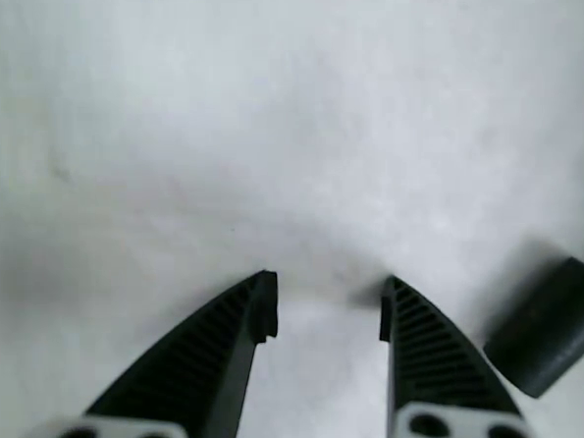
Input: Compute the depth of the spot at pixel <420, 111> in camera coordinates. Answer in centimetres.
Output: ~10.3 centimetres
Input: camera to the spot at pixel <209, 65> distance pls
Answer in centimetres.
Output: ~10.2 centimetres
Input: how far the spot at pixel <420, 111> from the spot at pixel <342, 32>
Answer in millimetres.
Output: ~25 millimetres
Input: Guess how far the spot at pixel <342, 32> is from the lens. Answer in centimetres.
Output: ~9.9 centimetres
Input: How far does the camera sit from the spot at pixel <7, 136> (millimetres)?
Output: ~109 millimetres
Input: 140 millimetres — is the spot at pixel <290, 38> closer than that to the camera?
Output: yes
